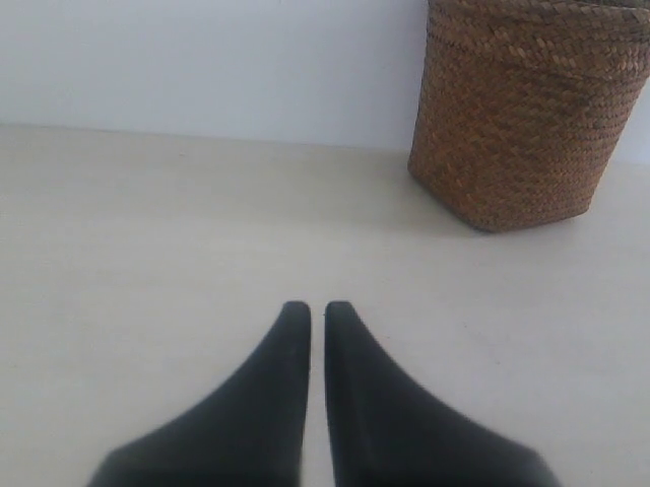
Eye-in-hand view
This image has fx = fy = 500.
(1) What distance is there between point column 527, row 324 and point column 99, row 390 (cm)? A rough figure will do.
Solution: approx 32 centimeters
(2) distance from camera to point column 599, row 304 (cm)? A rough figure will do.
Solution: Roughly 44 centimeters from the viewpoint.
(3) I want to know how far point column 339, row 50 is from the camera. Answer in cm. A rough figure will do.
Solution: The depth is 61 centimeters.
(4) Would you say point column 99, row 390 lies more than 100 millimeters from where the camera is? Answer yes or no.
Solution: yes
